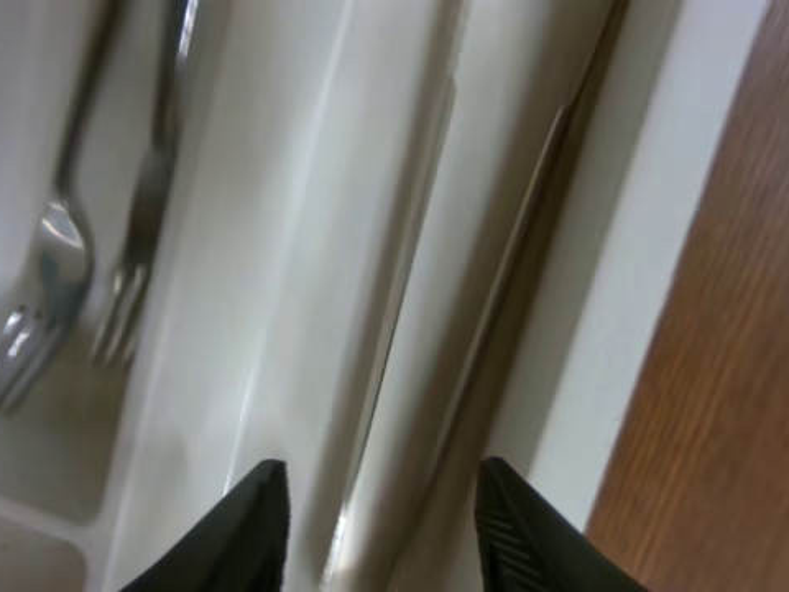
Tell me how far into the scene the metal fork at (40, 323) sits, measured from the camera. Tell me briefly. -> Estimated at 18.6 cm.
What's the sideways correction so the jaws line up with the metal fork at (40, 323)? Tell me briefly. -> Maybe 12.1 cm left.
